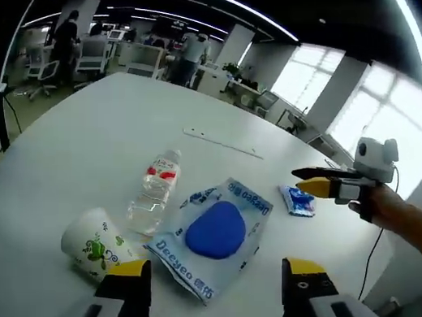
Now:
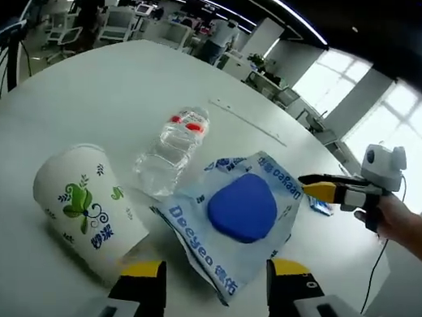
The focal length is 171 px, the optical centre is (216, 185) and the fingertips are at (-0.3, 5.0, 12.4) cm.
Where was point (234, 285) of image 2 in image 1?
[210, 291]
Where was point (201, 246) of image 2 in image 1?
[182, 266]
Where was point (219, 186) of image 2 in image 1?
[194, 217]
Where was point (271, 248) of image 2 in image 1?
[241, 260]
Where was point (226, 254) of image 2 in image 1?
[203, 269]
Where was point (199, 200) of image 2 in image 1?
[178, 233]
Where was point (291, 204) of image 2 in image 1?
[259, 221]
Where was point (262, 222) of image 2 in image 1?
[232, 240]
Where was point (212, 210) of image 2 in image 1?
[189, 239]
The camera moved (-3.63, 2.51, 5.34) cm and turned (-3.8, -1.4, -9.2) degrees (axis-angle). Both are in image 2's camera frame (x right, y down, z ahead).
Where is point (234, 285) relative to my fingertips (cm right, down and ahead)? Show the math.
Match in image 1: (210, 291)
Lens distortion: too large to triangulate
Estimated depth: about 13.0 cm
Right of the camera: about 1.5 cm
Down from the camera: about 8.7 cm
Offset = (right, down, depth) - fingertips = (1.5, 8.7, 13.0) - (-0.3, 5.0, 12.4) = (1.8, 3.7, 0.6) cm
Would the fingertips close on that exact spot? no
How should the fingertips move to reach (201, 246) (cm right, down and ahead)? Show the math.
Match in image 1: (182, 266)
Lens distortion: too large to triangulate
Estimated depth: about 13.3 cm
Right of the camera: about -1.3 cm
Down from the camera: about 5.0 cm
Offset = (right, down, depth) - fingertips = (-1.3, 5.0, 13.3) - (-0.3, 5.0, 12.4) = (-1.0, 0.0, 0.9) cm
Would the fingertips close on that exact spot? maybe
